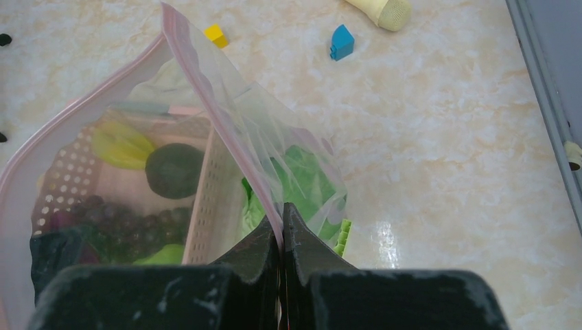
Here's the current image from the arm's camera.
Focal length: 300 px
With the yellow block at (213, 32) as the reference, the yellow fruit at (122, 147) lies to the left in the picture.
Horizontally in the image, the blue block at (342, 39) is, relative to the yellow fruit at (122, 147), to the right.
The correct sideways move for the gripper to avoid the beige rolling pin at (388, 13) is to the left.
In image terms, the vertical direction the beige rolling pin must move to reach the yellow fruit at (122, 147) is down.
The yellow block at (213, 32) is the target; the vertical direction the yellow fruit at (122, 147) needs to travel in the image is up.
